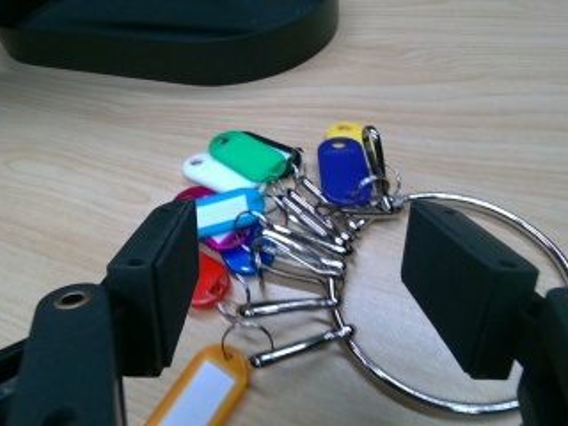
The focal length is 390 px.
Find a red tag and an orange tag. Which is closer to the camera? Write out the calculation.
Red tag: at (213, 284), depth ≈ 14.9 cm
Orange tag: at (199, 400), depth ≈ 12.4 cm
Compare the depths: 12.4 < 14.9
Answer: orange tag
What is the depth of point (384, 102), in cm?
21.5
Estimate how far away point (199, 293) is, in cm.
14.8
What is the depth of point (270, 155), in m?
0.187
